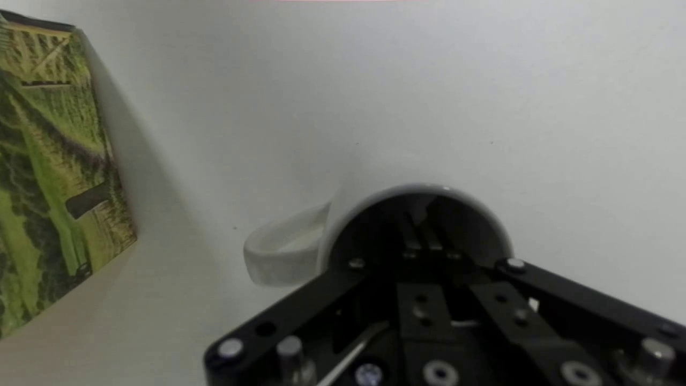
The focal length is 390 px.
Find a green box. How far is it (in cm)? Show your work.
Location: (65, 217)
Edges: (67, 25), (67, 292)
Span in pixels = 292 − 25 = 267 px
True span ≈ 13.7 cm
Depth = focal length × true span ÷ span in pixels = 390 × 13.7 ÷ 267 = 20.0 cm
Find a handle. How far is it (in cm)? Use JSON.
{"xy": [282, 244], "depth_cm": 25.2}
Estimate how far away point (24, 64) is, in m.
0.17
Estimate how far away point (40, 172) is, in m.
0.18
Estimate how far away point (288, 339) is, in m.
0.09
